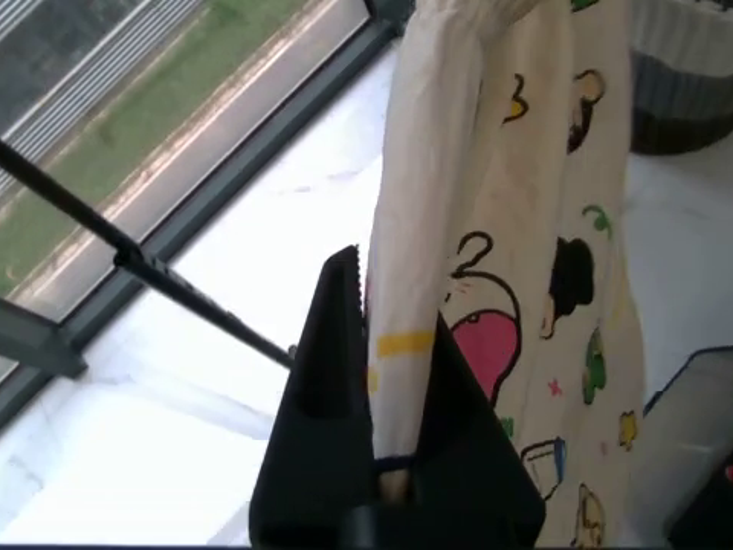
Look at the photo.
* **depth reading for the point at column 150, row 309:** 1.14 m.
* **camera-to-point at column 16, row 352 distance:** 0.97 m.
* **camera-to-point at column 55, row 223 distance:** 1.08 m.
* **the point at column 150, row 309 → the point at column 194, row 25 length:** 0.65 m.
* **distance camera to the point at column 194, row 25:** 1.05 m.
